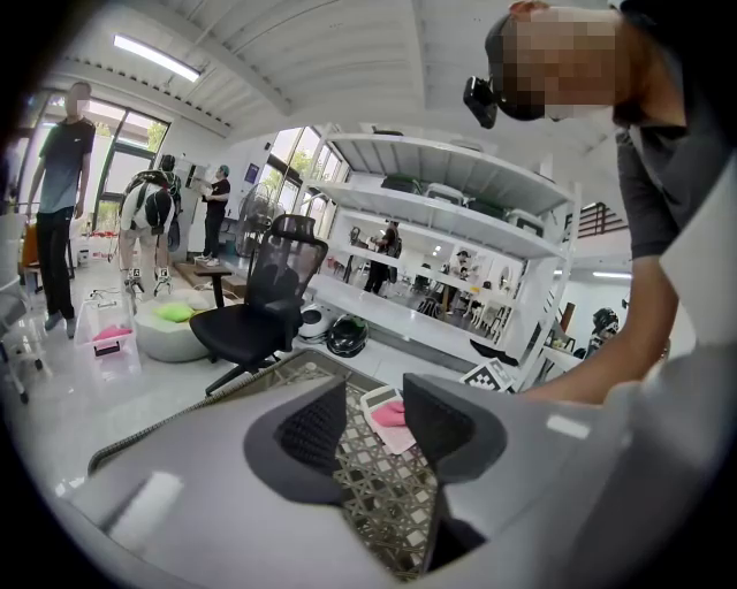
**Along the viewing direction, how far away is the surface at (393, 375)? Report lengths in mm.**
1287 millimetres.

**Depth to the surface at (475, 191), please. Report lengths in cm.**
130.0 centimetres.

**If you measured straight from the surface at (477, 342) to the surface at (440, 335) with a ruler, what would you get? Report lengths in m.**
0.419 metres.

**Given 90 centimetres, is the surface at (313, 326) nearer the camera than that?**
No.

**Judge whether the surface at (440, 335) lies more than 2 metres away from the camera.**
No.

